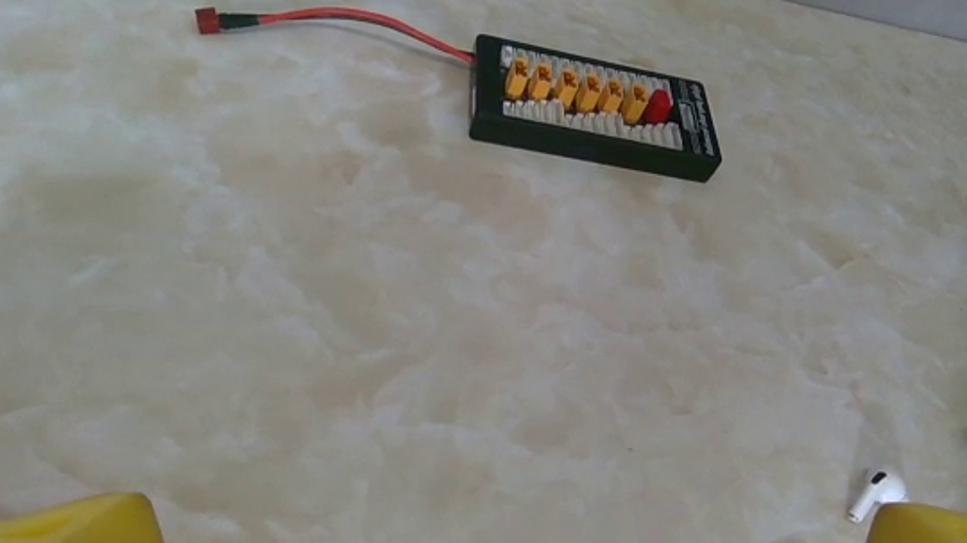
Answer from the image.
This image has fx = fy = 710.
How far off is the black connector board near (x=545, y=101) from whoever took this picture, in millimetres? Approx. 385 millimetres
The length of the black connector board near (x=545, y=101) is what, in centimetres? Approx. 14.2 centimetres
